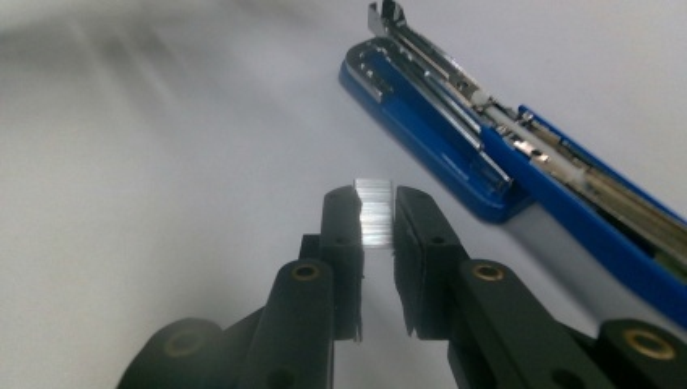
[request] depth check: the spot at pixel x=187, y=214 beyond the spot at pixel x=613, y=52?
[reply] no
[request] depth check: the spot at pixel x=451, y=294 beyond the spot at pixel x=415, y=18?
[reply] no
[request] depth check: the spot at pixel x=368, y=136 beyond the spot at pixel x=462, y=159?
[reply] yes
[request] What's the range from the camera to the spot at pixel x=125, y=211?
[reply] 6.7 in
